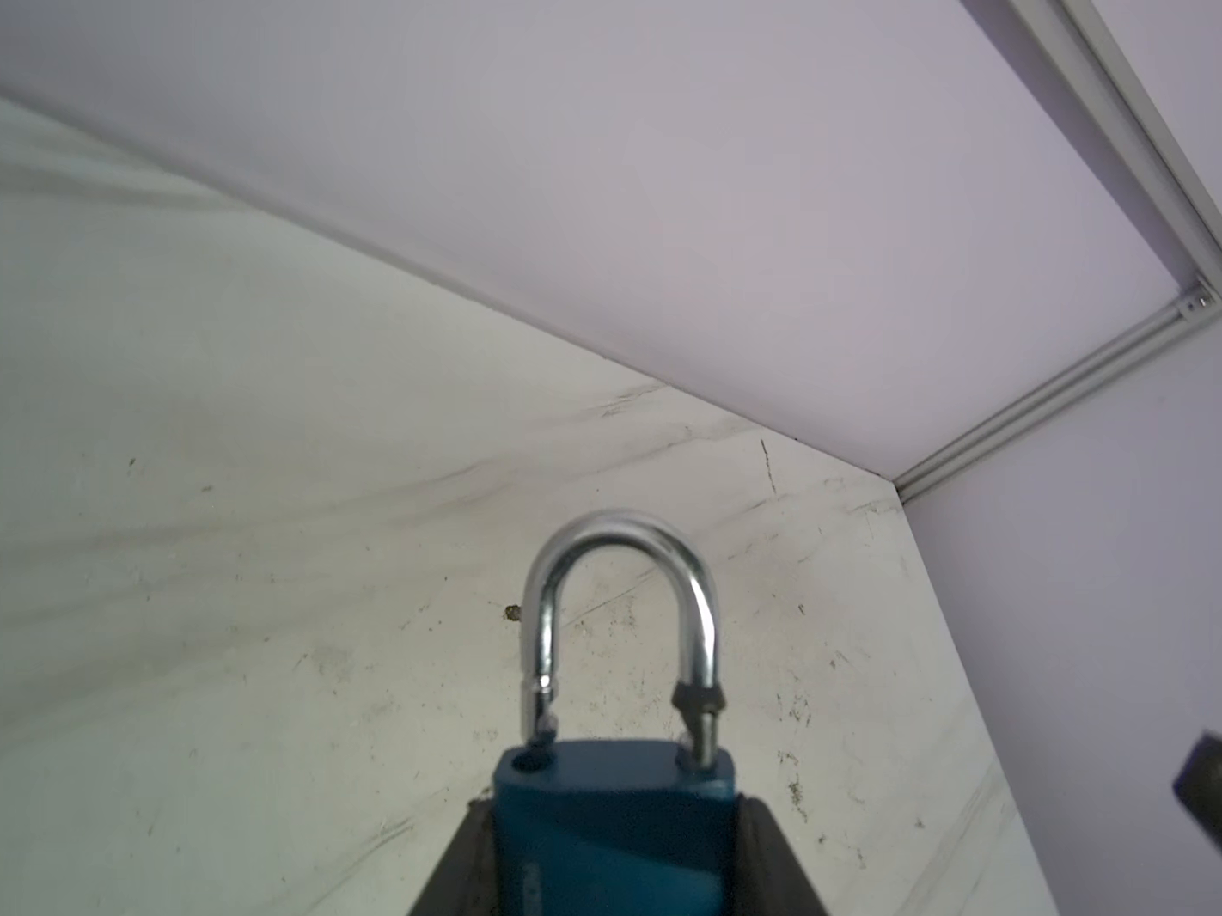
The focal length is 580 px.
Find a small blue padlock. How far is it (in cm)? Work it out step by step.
Position in the image: (609, 814)
Edge pixels: (499, 762), (731, 762)
Size in pixels = 731 - 499 = 232 px
Real size ≈ 3.7 cm
Distance = focal length × real size / size in pixels = 580 × 3.7 / 232 = 9.2 cm
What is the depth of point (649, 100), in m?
0.421
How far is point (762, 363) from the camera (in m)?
0.646
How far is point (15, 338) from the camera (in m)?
0.302
